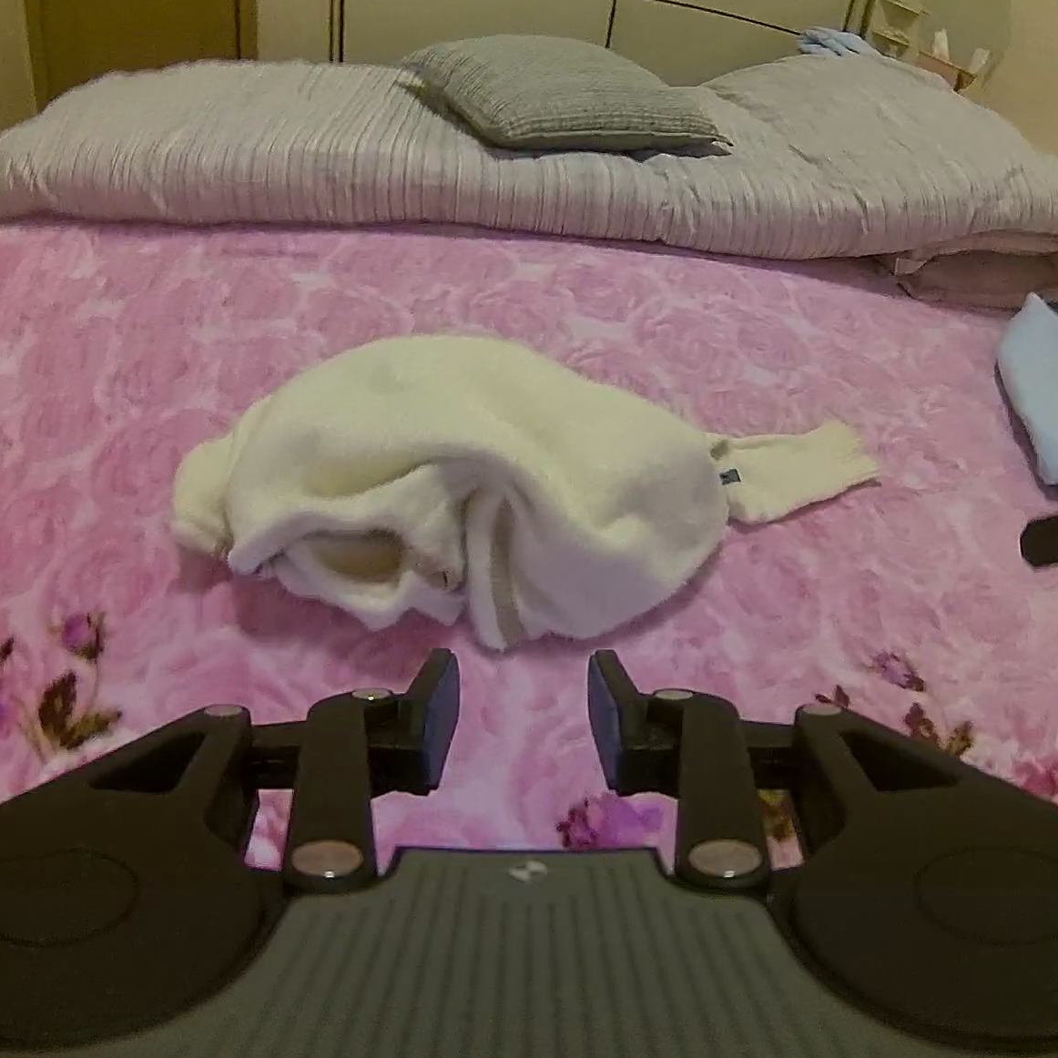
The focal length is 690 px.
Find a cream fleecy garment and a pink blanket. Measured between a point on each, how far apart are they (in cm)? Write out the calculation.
Cream fleecy garment: pixel (441, 476), depth ≈ 41.4 cm
Pink blanket: pixel (11, 616), depth ≈ 40.8 cm
Offset across the image ≈ 35.6 cm
Depth offset = 41.4 - 40.8 = 0.6 cm
Distance = √(offset across the image² + depth offset²) = √(35.6² + 0.6²) = 35.6 cm
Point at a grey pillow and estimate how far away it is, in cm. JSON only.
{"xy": [522, 90], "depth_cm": 84.9}
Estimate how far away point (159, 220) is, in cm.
83.7
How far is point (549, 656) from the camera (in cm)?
46.3
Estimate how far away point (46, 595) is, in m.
0.43
